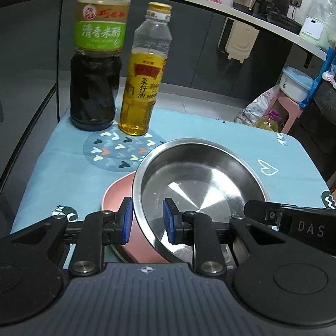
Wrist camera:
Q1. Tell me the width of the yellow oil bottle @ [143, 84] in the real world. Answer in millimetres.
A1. 51 millimetres.

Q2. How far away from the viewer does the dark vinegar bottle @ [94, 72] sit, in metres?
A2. 0.291 metres.

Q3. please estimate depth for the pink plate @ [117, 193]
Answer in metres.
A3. 0.237 metres.

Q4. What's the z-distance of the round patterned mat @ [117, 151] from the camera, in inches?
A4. 13.1 inches.

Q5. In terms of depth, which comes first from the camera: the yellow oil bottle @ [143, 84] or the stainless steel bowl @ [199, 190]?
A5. The stainless steel bowl.

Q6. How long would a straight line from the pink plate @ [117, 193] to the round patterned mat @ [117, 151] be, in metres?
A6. 0.106 metres.

